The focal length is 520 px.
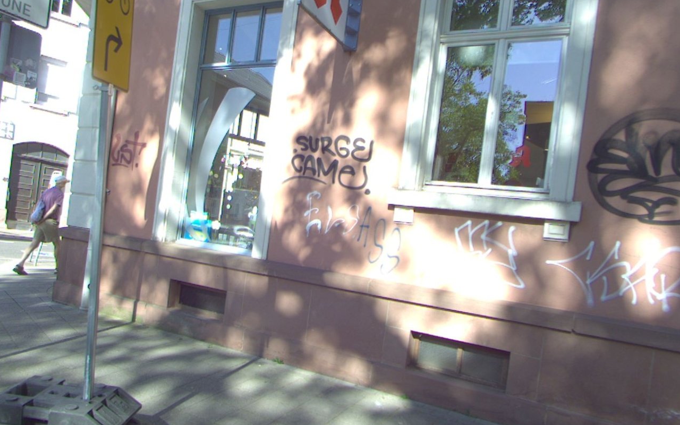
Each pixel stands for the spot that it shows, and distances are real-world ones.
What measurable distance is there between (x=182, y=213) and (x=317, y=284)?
2069 millimetres

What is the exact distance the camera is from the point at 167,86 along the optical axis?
586 cm

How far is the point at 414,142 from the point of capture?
15.1 ft

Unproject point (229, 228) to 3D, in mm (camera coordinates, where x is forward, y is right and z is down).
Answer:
(9499, -2049, 273)

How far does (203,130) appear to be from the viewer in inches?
243

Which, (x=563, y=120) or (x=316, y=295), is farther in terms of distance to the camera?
(x=316, y=295)

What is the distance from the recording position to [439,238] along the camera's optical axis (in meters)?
4.39

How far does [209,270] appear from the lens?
17.4 ft

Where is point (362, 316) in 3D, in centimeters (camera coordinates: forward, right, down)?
(456, 19, 87)

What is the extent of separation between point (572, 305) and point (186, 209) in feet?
13.2

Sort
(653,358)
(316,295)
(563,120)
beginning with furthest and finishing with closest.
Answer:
(316,295) → (563,120) → (653,358)

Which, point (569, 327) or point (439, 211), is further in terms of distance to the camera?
point (439, 211)

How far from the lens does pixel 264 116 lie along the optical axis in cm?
1085

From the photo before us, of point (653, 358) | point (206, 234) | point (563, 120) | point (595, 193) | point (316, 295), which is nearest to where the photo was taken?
point (653, 358)

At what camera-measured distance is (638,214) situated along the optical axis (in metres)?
3.82

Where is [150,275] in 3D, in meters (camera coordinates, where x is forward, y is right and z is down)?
(5.63, -2.10, 0.67)

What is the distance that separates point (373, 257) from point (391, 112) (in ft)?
4.05

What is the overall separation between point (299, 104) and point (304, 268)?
1.51 metres

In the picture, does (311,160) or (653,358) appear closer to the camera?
(653,358)

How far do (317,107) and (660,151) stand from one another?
108 inches

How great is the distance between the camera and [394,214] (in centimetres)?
458

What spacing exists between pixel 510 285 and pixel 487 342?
0.46m

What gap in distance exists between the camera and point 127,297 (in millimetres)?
5724
